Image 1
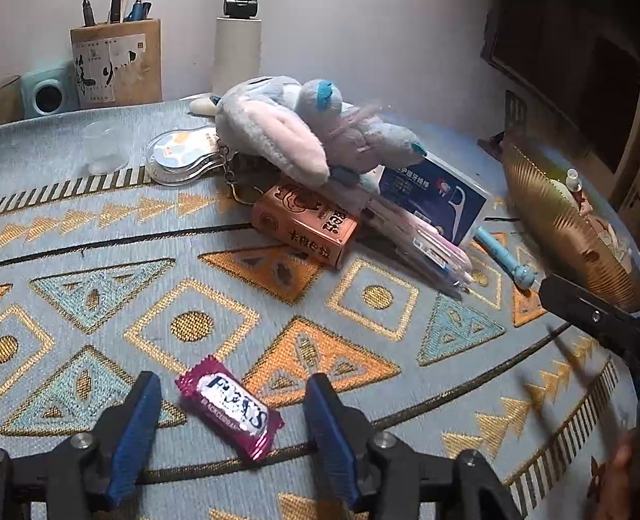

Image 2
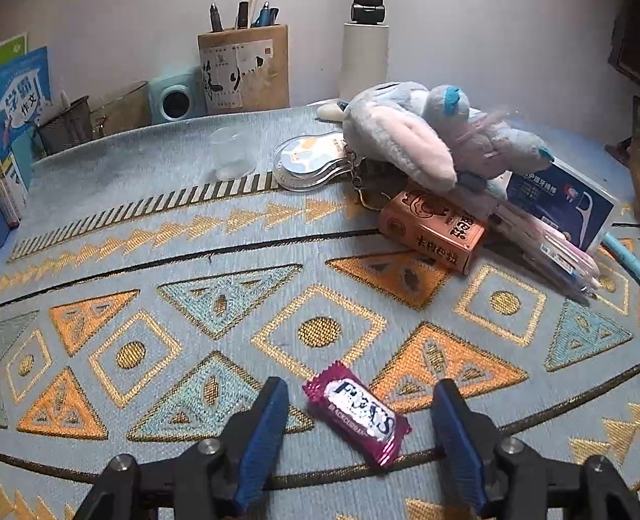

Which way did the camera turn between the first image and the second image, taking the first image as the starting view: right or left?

Left

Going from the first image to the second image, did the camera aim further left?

Yes

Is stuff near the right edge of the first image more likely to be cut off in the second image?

Yes

